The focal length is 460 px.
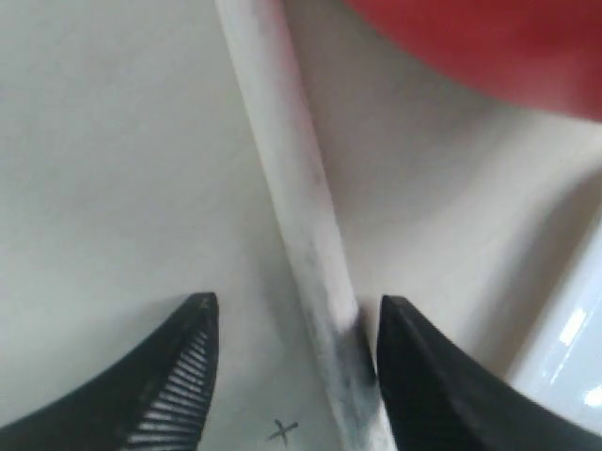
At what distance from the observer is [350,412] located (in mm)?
125

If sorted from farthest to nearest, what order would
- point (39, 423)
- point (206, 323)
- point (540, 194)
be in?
point (540, 194) → point (206, 323) → point (39, 423)

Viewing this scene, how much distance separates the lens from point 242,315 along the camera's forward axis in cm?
12.4

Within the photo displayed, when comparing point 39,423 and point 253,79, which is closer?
point 39,423

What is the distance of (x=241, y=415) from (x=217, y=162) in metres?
0.071

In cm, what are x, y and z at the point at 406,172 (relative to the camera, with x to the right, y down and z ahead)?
(2.8, -0.8, 11.9)

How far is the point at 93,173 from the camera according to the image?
11.3 cm

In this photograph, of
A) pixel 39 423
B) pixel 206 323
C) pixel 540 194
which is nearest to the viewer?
pixel 39 423

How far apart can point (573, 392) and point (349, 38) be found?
0.391 ft

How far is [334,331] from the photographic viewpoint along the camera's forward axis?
4.75 inches

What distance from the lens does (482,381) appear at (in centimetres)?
7.9

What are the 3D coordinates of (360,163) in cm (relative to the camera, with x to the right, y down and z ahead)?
(1.6, -1.0, 11.8)

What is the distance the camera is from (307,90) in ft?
0.369

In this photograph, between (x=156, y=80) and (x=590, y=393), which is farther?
(x=590, y=393)

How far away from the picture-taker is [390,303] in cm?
11.0

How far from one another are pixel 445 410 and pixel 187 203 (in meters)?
0.074

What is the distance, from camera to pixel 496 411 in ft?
0.229

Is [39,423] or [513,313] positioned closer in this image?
[39,423]

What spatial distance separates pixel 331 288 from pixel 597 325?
0.257 feet

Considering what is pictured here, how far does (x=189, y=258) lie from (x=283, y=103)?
0.151 ft

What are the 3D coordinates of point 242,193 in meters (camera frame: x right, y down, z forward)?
(-0.014, -0.003, 0.117)

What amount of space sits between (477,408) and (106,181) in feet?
0.304

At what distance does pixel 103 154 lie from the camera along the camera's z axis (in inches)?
4.41
